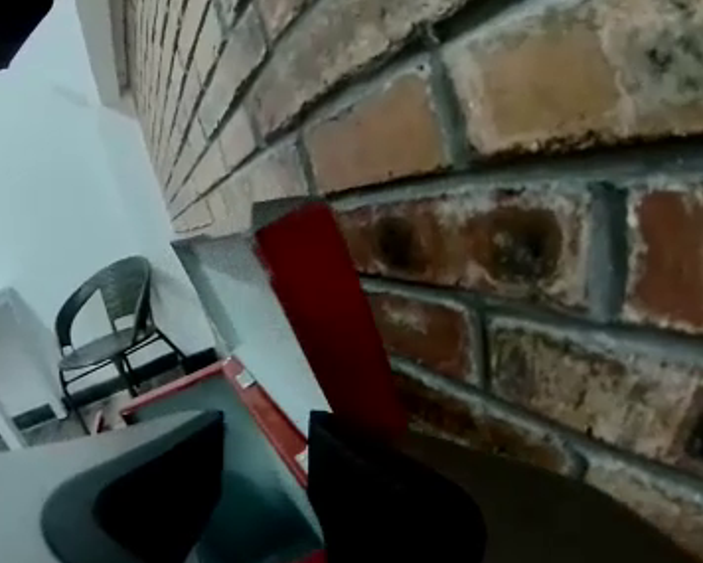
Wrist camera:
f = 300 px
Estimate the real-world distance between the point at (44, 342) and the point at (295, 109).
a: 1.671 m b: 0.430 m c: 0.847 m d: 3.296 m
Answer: a: 1.671 m
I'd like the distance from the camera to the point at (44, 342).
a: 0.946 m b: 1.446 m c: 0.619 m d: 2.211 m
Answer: a: 0.946 m
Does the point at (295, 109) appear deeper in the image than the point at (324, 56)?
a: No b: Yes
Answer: b: Yes
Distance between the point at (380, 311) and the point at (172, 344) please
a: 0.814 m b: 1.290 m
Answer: b: 1.290 m
